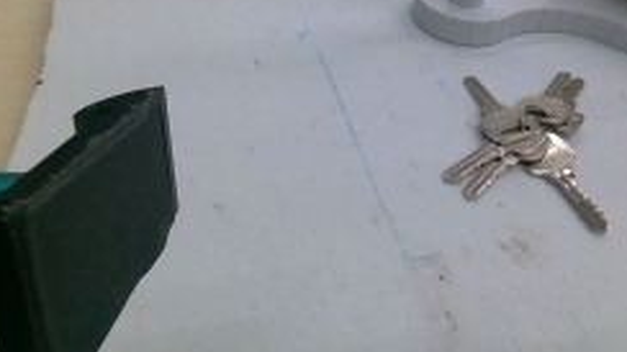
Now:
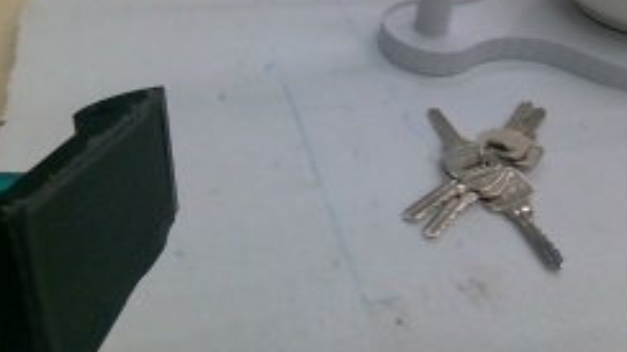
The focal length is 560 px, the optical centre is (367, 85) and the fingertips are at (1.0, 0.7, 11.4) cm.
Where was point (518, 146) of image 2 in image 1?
[558, 112]
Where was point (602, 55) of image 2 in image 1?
out of view
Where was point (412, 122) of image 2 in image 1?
[448, 88]
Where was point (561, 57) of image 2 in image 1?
[599, 30]
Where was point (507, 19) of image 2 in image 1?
out of view
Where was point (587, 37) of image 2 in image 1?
[625, 11]
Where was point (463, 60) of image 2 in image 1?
[499, 30]
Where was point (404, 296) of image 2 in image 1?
[446, 254]
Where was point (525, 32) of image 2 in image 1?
[562, 4]
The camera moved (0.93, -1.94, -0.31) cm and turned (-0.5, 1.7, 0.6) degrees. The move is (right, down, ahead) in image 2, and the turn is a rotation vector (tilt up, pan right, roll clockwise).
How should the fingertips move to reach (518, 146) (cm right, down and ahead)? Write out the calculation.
In image 1: (558, 112)
Lens distortion: small
Corrected for the turn = (558, 112) rotated by (0.5, -1.7, -0.6) degrees = (540, 105)
Parallax in y = 105 − 146 = -41 px
Pixels from centre = 105 − 85 = 20 px
Depth = (focal length × move down − pixels from centre × move ahead) ÷ parallax = (560 × (-1.94) − 20 × (-0.31)) ÷ (-41) = (-1086.4 − (-6.2)) ÷ (-41) = -1080.2 ÷ (-41) = 26.3 cm
Right of the camera = (x − centre x) × depth ÷ focal length = (518 − 367) × 26.3 ÷ 560 = 7.1 cm
Down from the camera = (y − centre y) × depth ÷ focal length = (146 − 85) × 26.3 ÷ 560 = 2.9 cm
From the fingertips = (right, down, depth) − fingertips = (7.1, 2.9, 26.3) − (1.0, 0.7, 11.4) = (6.1, 2.2, 14.9) cm
Is that point where the fingertips would close? no
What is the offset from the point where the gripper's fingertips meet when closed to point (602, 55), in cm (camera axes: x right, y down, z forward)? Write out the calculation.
In image 1: out of view, so can't triangulate
Depth ≈ 32.2 cm
Right of the camera = (x − centre x) × depth ÷ focal length = (602 − 367) × 32.2 ÷ 560 = 13.5 cm
Down from the camera = (y − centre y) × depth ÷ focal length = (55 − 85) × 32.2 ÷ 560 = -1.7 cm
From the fingertips = (right, down, depth) − fingertips = (13.5, -1.7, 32.2) − (1.0, 0.7, 11.4) = (12.5, -2.4, 20.8) cm
Is that point where the fingertips would close? no
